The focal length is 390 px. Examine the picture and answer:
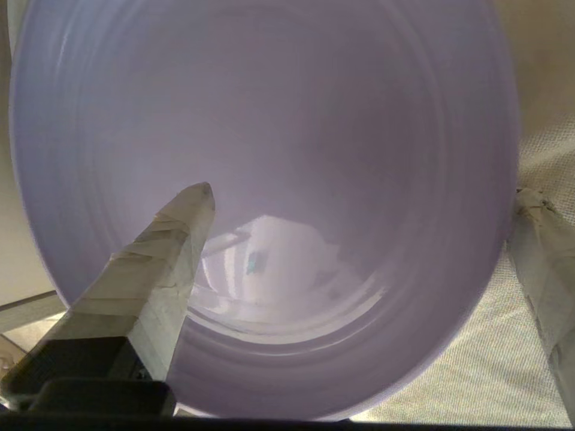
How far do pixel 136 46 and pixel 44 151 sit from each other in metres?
0.06

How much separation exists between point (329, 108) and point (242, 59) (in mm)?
39

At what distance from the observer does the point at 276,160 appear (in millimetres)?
146

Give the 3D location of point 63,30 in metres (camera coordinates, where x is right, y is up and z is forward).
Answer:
(-0.089, 0.074, 0.162)

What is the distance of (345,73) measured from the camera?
4.93 inches

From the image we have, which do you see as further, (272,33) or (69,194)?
(69,194)

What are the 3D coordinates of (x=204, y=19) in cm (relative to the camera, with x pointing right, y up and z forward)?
(-3.1, 7.4, 14.9)

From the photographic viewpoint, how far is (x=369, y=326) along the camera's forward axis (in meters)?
0.13

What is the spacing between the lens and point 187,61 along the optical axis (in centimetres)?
15.5

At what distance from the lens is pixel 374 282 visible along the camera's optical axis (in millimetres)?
132

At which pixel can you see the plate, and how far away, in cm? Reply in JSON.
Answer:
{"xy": [300, 149], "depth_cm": 14.1}

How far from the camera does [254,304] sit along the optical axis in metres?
0.16

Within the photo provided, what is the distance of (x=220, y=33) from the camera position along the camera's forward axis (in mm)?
145

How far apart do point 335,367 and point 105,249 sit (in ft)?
0.38

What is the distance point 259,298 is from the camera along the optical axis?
15.9 centimetres

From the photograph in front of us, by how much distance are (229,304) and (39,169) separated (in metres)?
0.10

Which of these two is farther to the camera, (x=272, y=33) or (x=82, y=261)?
(x=82, y=261)
